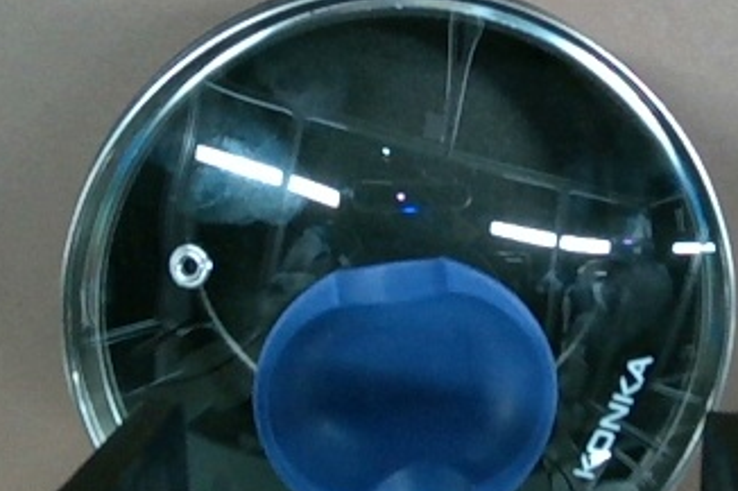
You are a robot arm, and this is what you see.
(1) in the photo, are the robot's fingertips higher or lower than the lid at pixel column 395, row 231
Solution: Lower.
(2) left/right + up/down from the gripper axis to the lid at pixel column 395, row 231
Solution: 2.0 cm to the left, 2.5 cm up.
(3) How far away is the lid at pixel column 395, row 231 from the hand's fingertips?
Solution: Approx. 9.6 cm.
